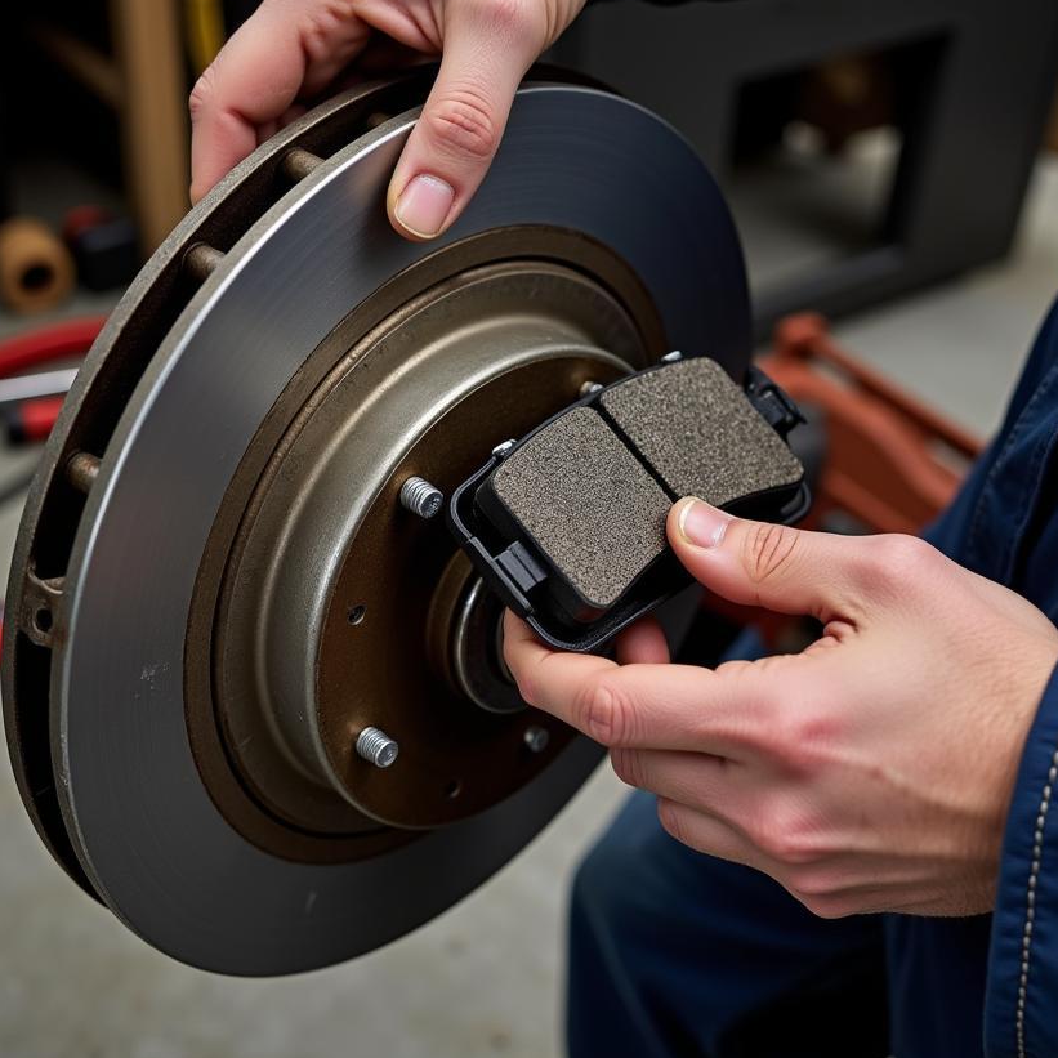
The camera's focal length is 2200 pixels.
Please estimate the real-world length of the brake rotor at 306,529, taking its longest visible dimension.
27.6cm.

